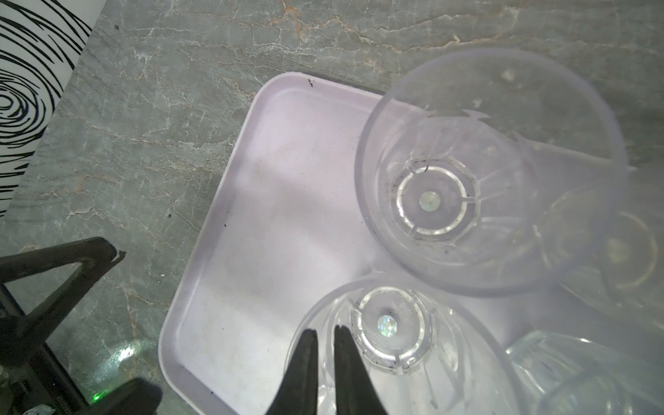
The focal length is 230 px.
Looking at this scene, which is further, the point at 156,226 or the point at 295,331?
the point at 156,226

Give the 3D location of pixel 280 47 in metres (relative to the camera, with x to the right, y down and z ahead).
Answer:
(-0.041, -0.140, 0.220)

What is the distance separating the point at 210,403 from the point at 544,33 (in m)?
0.367

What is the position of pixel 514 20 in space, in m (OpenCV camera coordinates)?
(0.138, -0.126, 0.169)

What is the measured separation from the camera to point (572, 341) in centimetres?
13.9

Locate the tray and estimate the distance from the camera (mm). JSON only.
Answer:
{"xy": [280, 233], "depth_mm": 197}

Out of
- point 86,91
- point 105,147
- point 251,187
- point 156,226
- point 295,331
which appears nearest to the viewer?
point 295,331

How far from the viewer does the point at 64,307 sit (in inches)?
5.12

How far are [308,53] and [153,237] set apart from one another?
0.227 m

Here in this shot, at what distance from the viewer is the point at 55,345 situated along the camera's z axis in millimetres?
257

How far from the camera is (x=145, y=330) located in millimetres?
227

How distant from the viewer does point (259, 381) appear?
18.8 centimetres

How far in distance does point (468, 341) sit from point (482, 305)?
0.024m

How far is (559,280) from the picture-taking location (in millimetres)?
143

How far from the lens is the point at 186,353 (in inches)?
8.20

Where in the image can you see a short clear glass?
[388, 323]

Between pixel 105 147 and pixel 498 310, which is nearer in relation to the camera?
pixel 498 310

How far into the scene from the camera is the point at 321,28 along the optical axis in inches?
8.27

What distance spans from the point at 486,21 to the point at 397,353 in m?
0.236
